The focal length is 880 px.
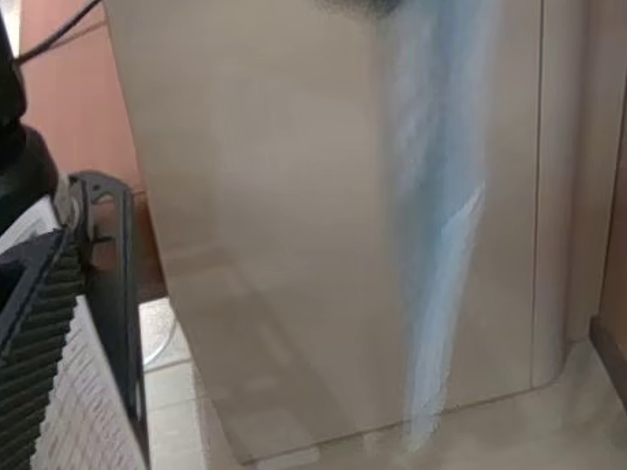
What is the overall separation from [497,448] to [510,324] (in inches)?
5.69

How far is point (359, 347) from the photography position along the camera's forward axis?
3.198ft

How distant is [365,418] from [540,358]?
0.219 meters

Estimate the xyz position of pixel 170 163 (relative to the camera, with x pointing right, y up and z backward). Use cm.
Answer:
(-12.9, 6.3, -79.2)

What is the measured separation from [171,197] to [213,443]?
0.421 metres

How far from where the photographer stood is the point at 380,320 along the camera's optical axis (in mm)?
956

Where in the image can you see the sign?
(439, 163)

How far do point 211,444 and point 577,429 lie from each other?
0.449m

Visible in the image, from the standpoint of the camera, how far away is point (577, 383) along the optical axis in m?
1.048

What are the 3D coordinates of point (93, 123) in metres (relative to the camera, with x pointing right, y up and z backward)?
(-0.212, 0.105, -0.854)

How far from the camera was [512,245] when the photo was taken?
37.64 inches

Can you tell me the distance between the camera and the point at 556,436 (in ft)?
3.300

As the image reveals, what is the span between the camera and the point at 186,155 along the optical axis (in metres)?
0.793

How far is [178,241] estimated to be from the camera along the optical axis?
0.844m

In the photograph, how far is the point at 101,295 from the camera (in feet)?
1.890
